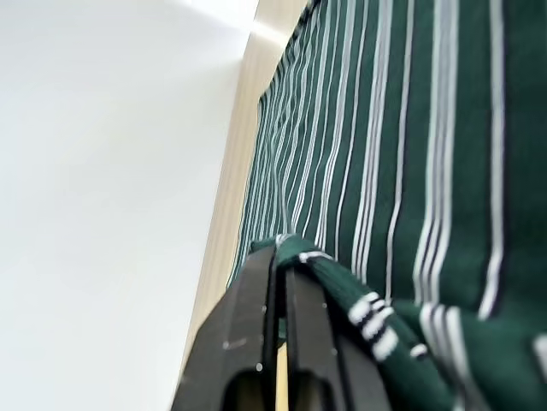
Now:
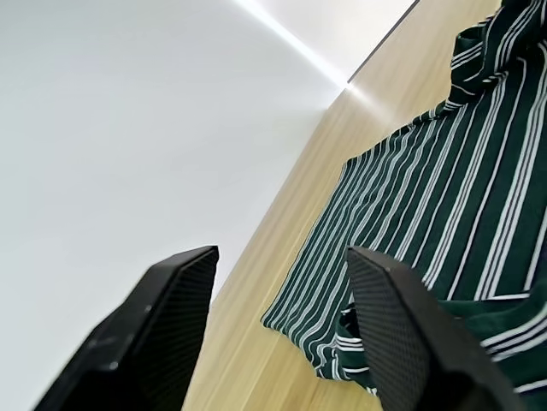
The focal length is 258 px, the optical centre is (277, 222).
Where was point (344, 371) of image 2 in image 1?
moved
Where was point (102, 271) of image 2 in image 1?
[61, 315]
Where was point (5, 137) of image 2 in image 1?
out of view
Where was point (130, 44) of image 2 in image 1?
out of view
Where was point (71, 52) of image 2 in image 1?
out of view
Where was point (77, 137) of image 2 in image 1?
out of view
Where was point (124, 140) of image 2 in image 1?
[27, 171]
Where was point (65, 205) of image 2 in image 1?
out of view
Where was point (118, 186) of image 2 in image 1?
[41, 222]
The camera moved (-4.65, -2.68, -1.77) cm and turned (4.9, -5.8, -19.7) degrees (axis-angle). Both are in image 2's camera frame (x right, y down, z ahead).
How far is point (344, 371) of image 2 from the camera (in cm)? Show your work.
Same point in image 1: it moved, so can't triangulate
Estimated depth ≈ 19.3 cm
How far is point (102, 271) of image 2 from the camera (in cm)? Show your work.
Same point in image 1: (61, 315)
Lens distortion: small
Without the rotation = (61, 315) rotated by (-4.9, 5.8, 19.7) degrees = (77, 261)
Disparity in x = 77 - 102 = -25 px
Pixels from centre = 77 - 277 = -200 px
Depth = (focal length × move right - pixels from centre × move ahead) / disparity = (258 × (-4.65) - (-200) × (-1.77)) / (-25) = (-1199.7 - 354) / (-25) = -1553.7 / (-25) = 62.1 cm
